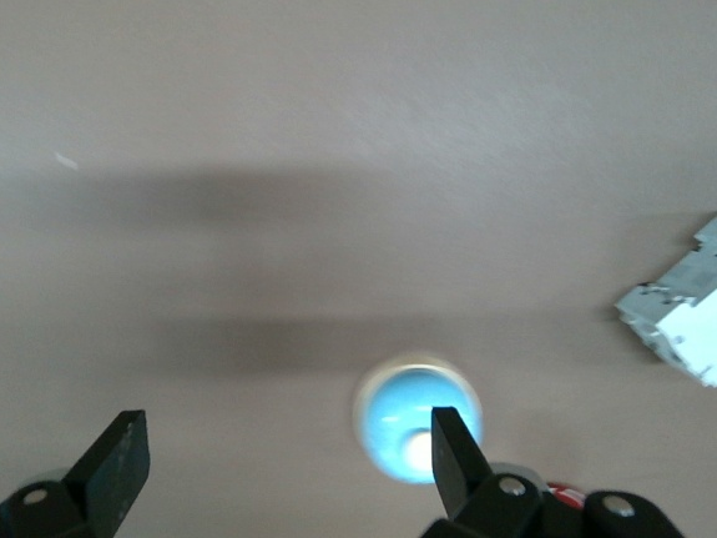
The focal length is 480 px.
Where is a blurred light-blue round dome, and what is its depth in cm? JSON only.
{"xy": [417, 420], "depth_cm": 23.8}
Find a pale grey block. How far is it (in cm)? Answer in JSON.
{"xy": [680, 315], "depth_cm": 21.7}
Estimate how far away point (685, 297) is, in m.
0.22
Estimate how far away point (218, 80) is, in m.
0.24
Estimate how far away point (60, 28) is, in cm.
24.4
